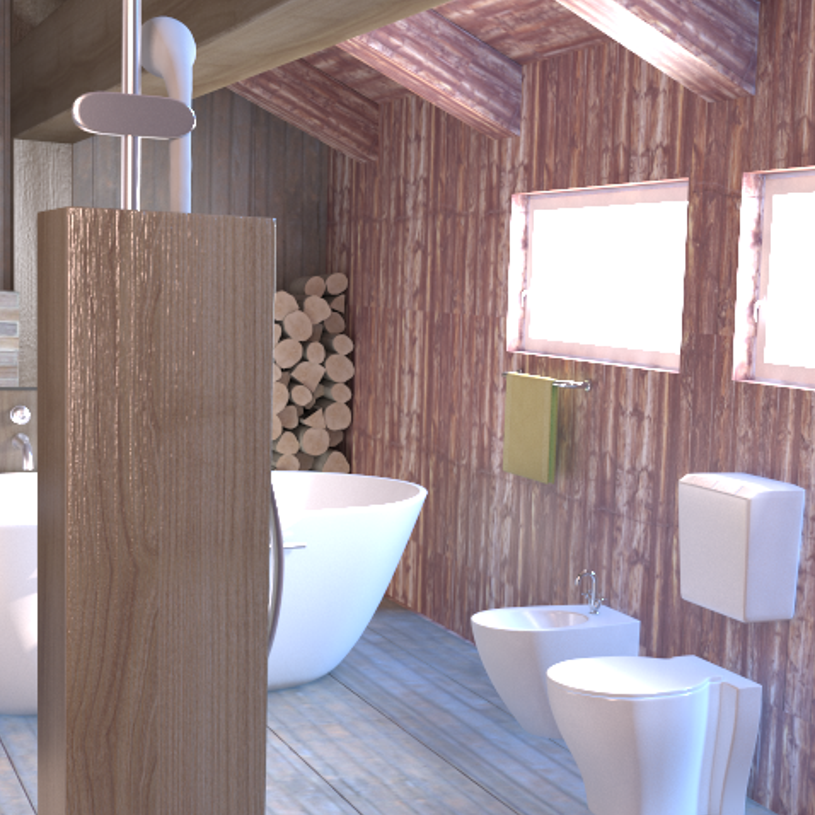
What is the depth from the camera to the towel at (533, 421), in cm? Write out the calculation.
Edges: (531, 375), (527, 478)
Real size parallel to the image plane: about 36.3 cm
Size in the image = sqrt((531 - 527)^2 + (478 - 375)^2) = 103 px
Focal length: about 1510 px
Depth = focal length * real size / size in the image = 1510 * 36.3 / 103 = 532.2 cm
